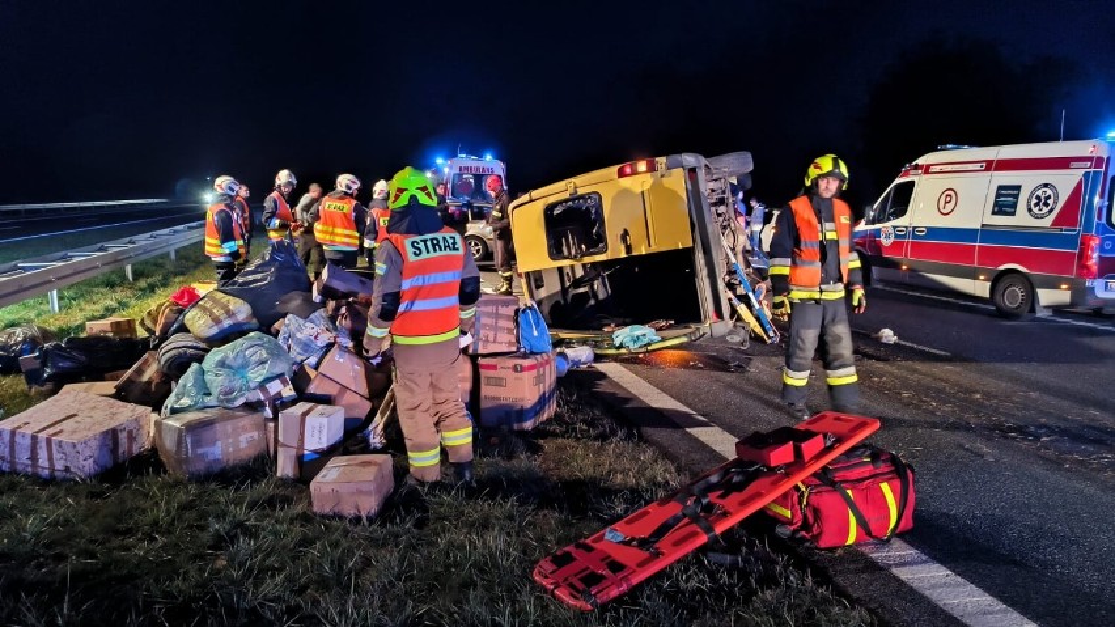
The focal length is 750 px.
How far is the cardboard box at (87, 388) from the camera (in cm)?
498.4
